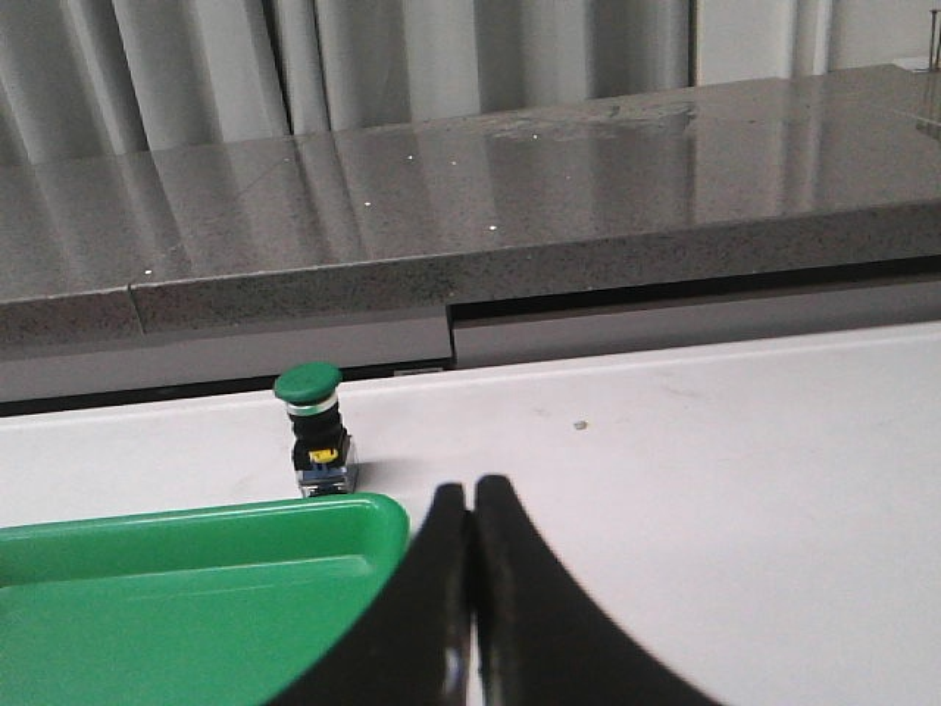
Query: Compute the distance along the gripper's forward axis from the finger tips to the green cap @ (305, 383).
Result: 27 centimeters
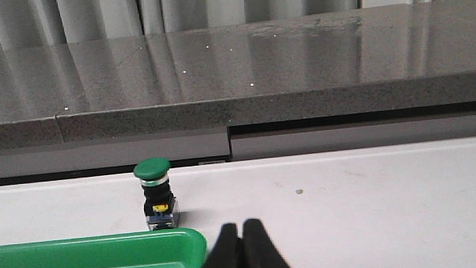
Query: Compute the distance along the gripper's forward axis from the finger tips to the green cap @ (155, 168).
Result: 27 centimeters
